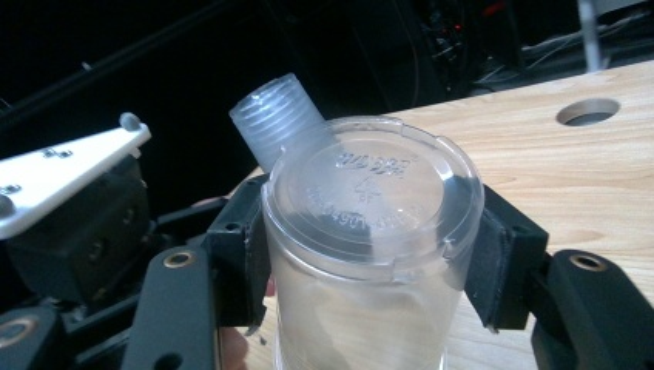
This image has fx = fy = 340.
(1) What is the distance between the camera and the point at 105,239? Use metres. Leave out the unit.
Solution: 0.125
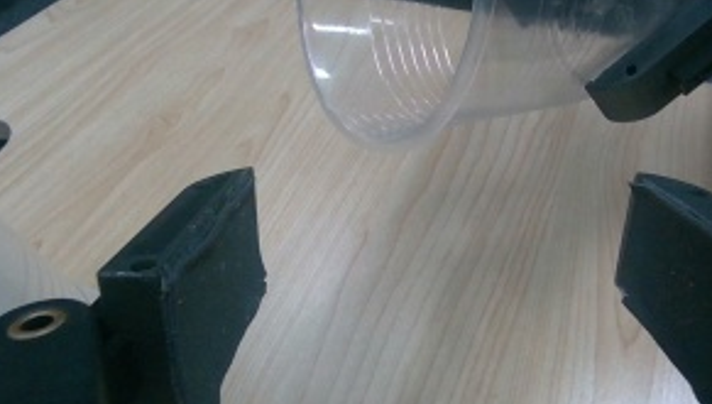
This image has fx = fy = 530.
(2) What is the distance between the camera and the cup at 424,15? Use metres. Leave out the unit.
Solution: 0.142
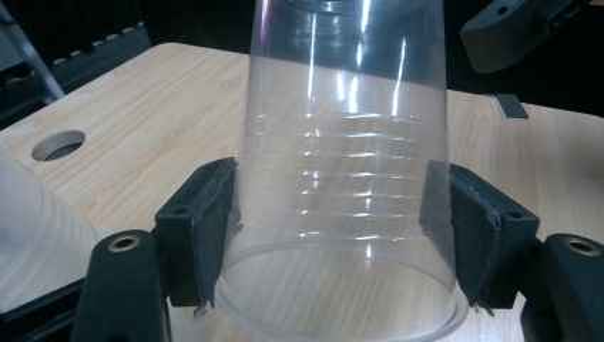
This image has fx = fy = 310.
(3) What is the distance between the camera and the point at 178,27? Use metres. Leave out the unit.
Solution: 1.307
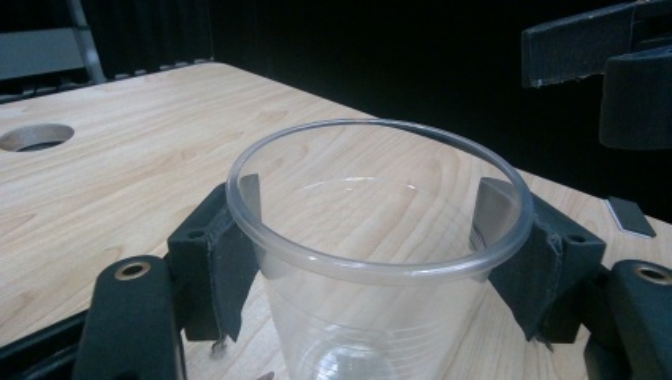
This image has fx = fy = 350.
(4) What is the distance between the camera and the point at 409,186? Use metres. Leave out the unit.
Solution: 0.100
